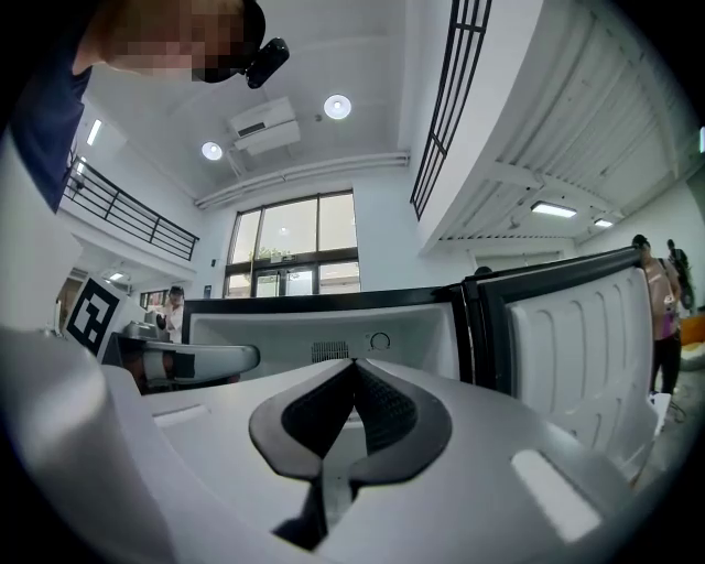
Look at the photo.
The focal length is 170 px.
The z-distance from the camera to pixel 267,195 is 3991 millimeters.
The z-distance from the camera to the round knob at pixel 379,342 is 376 millimeters.
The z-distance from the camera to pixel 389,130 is 3052 millimeters.
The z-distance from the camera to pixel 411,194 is 3367 millimeters.
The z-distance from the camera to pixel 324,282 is 3499 millimeters.
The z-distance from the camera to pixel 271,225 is 4049 millimeters.
